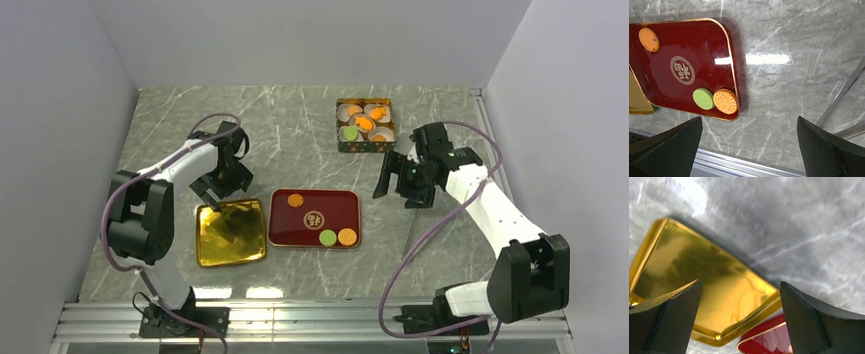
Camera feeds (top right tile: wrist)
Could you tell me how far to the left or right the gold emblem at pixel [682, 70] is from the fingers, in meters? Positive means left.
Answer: +0.127
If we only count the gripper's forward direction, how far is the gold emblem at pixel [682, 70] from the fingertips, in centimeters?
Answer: 15.3
